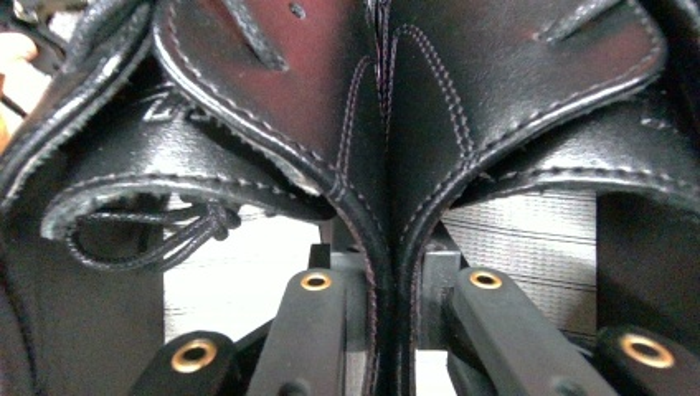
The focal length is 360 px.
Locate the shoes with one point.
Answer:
(380,124)

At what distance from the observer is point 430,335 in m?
0.078

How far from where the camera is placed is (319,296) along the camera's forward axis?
6.8cm

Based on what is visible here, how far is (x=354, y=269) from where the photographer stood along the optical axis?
0.078 meters
